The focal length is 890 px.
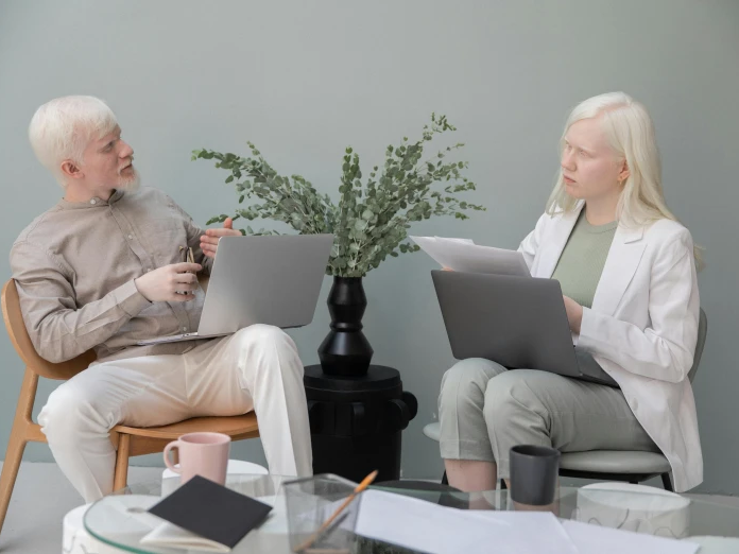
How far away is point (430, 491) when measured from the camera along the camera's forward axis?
160 centimetres

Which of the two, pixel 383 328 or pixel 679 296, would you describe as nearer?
pixel 679 296

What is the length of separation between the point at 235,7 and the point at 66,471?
67.3 inches

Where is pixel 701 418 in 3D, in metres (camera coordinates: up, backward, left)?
(-0.48, -3.01, -1.13)

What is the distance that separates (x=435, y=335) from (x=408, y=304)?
15 cm

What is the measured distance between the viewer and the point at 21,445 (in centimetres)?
239

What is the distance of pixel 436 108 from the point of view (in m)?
3.04

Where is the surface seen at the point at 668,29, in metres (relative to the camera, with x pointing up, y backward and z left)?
(0.82, -2.91, -0.99)

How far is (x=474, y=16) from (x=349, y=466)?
5.09 ft

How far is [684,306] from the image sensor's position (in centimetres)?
218

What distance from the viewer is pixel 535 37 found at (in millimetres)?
2975

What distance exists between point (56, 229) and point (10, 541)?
0.91 metres

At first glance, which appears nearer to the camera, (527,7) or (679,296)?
(679,296)

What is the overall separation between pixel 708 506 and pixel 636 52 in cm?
178

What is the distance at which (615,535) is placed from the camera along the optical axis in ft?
4.72

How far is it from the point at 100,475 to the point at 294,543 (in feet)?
3.30

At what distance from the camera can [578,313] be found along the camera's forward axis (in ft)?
7.03

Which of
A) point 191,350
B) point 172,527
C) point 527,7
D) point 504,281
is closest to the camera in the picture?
point 172,527

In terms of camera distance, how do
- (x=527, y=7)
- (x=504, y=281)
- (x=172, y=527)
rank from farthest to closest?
(x=527, y=7) → (x=504, y=281) → (x=172, y=527)

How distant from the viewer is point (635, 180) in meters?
2.32

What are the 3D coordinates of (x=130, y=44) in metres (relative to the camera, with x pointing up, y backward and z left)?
(0.82, -3.12, 0.84)

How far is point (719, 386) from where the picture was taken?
300 cm

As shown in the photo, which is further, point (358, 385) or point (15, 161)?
point (15, 161)
